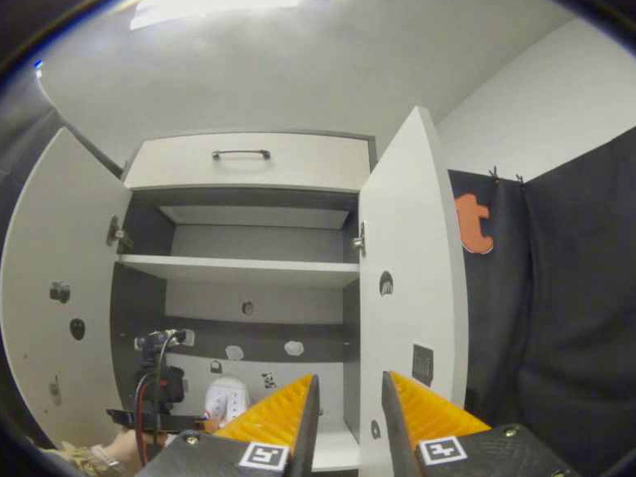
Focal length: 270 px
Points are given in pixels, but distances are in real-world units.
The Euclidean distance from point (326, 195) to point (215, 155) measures 25 centimetres.
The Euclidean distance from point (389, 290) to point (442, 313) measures 12 centimetres.
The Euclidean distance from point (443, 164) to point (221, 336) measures 69 centimetres.
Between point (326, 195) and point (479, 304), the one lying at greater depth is point (479, 304).
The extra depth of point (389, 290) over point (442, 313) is 12 centimetres.
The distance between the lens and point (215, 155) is 49 centimetres.
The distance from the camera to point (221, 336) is 64 centimetres.
